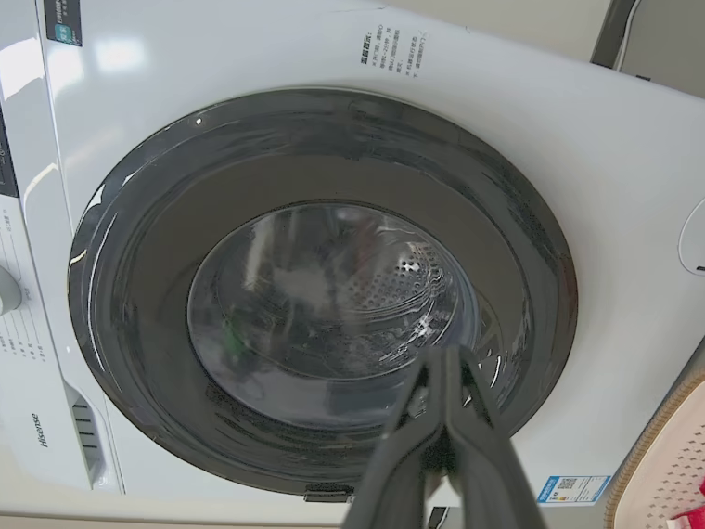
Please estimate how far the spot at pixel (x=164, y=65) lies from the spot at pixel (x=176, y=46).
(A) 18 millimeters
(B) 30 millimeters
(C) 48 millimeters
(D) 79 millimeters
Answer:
A
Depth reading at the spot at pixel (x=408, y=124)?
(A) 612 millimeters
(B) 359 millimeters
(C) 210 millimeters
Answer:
B
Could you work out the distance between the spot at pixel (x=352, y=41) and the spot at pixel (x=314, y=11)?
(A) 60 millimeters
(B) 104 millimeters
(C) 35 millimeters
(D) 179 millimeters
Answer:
C
